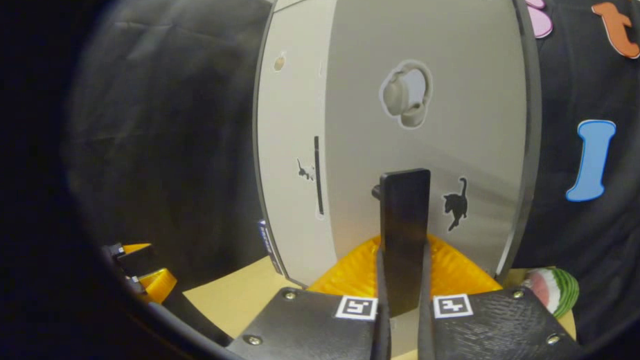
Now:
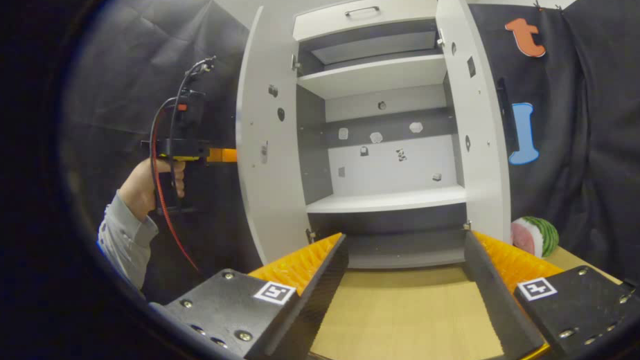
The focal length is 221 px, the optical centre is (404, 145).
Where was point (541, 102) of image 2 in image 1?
[627, 123]
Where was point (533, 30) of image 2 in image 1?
[626, 22]
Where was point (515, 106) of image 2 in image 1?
[590, 124]
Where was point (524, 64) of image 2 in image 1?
[613, 64]
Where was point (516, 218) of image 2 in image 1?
[537, 265]
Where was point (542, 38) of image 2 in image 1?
[636, 34]
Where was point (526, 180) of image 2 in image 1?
[574, 222]
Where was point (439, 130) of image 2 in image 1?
hidden
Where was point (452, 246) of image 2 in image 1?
hidden
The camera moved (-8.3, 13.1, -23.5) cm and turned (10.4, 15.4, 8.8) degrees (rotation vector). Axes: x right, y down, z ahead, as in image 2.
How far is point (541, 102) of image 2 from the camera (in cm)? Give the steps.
Same point in image 1: (627, 123)
Lens distortion: too large to triangulate
Depth ≈ 78.1 cm
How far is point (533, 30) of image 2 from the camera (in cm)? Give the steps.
Same point in image 1: (626, 22)
Lens distortion: too large to triangulate
Depth ≈ 77.1 cm
